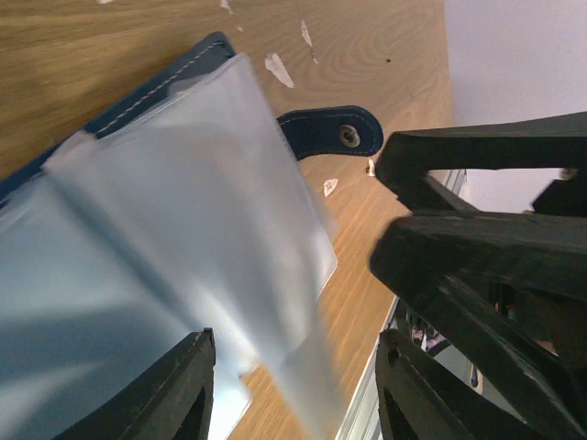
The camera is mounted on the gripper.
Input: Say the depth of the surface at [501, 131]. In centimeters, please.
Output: About 9.7 centimeters
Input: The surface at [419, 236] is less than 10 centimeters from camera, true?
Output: Yes
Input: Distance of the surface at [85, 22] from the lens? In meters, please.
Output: About 0.091 meters
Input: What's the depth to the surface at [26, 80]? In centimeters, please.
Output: About 8.1 centimeters
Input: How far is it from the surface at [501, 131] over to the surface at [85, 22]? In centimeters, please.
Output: About 11.3 centimeters
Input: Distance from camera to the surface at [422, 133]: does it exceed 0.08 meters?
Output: Yes
